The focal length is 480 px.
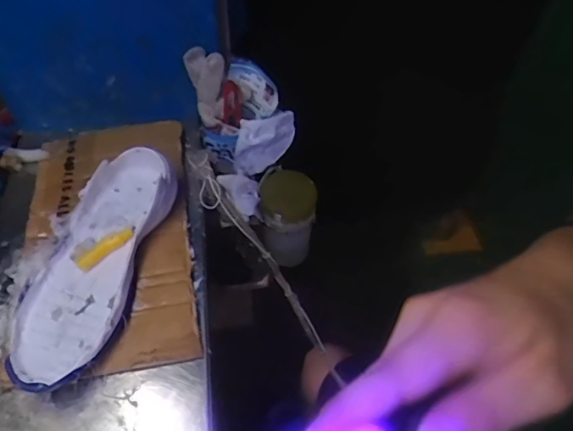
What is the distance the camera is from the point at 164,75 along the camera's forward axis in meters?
0.619

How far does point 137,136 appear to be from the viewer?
64.0 cm

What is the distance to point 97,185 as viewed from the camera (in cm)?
53.1

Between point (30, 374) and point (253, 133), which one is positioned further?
point (253, 133)

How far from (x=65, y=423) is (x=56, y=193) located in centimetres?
27.6

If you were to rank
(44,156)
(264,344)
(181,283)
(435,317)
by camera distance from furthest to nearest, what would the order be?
(264,344), (44,156), (181,283), (435,317)

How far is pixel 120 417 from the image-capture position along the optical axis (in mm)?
415

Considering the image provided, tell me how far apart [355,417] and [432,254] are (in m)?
1.345

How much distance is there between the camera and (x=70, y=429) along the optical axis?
1.346ft

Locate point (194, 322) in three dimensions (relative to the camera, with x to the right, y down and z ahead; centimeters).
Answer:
(-8.8, 10.3, 46.4)

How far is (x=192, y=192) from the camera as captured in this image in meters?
0.576

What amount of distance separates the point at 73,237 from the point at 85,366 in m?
0.142

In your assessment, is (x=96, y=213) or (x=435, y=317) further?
(x=96, y=213)

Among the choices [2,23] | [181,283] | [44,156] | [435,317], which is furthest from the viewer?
[44,156]

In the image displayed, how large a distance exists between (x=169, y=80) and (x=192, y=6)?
102 mm

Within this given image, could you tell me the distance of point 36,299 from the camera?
46.6cm

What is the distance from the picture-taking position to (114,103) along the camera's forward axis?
2.086 feet

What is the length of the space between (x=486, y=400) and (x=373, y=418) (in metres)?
0.046

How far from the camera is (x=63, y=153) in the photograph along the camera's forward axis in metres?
0.617

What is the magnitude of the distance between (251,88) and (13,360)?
41.4 cm

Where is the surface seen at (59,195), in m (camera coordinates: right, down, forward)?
(-0.270, -0.024, 0.574)

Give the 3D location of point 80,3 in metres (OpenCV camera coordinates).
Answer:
(-0.237, -0.243, 0.554)
